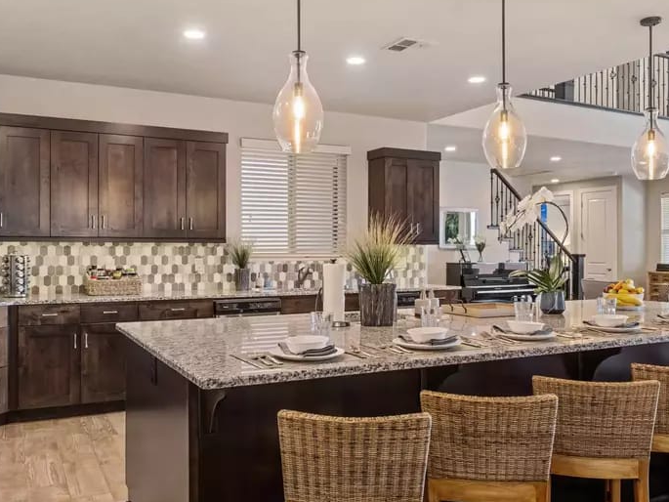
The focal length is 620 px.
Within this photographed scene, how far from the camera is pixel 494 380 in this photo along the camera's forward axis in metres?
2.84

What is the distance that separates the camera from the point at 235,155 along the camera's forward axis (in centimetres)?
608

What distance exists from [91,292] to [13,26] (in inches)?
85.0

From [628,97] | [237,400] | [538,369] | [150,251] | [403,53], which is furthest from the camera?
[628,97]

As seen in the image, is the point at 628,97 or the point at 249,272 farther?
the point at 628,97

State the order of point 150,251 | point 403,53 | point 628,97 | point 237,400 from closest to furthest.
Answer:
point 237,400
point 403,53
point 150,251
point 628,97

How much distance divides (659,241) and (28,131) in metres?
9.84

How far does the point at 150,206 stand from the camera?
544cm

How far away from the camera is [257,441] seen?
88.7 inches

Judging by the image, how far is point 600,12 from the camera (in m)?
3.88

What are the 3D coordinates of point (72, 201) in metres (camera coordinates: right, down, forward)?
(-2.19, -0.41, 5.13)

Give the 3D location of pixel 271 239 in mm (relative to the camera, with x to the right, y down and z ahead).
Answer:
(-649, -115, 6329)

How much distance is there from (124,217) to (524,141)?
341 centimetres

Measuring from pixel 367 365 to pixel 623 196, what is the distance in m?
9.78

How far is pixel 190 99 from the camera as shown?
5855mm

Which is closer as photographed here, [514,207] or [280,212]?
[280,212]

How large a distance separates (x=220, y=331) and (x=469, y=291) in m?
4.93

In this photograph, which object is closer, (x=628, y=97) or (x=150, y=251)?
(x=150, y=251)

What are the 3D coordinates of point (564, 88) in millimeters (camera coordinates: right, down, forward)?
(2944, -2080, 8051)

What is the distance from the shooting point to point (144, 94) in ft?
18.5

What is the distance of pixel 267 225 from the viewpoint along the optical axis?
20.7 feet

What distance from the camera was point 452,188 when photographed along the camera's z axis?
31.2ft

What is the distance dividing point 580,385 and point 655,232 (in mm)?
9696
